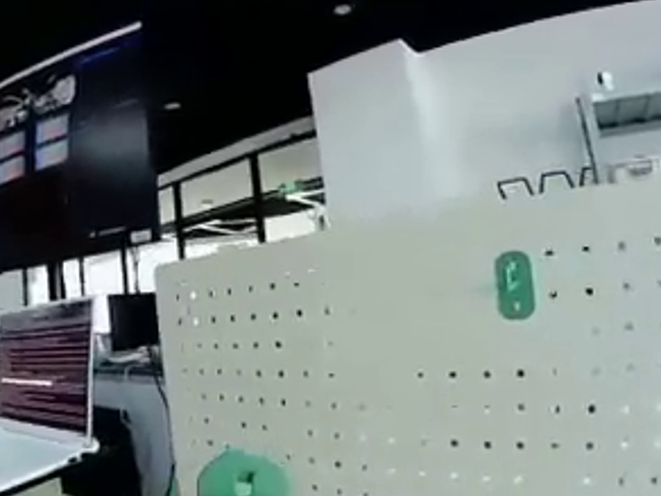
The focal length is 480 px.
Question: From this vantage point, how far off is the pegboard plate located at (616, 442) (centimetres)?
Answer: 26.1 centimetres.

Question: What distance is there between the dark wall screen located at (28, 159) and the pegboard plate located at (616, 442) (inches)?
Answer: 32.5 inches.

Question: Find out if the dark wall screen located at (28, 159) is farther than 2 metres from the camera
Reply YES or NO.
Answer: NO.

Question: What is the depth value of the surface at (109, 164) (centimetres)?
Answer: 62.9 centimetres.

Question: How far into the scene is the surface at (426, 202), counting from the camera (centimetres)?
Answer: 272.2 centimetres.

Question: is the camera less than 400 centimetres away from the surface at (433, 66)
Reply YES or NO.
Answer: YES.

